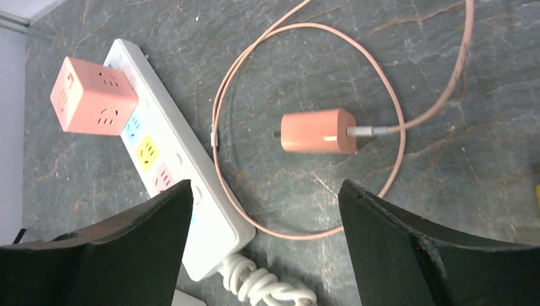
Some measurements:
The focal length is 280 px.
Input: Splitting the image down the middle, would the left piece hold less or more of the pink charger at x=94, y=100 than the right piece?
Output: more
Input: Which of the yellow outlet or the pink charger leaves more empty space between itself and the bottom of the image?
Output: the pink charger
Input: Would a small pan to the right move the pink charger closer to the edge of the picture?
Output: yes
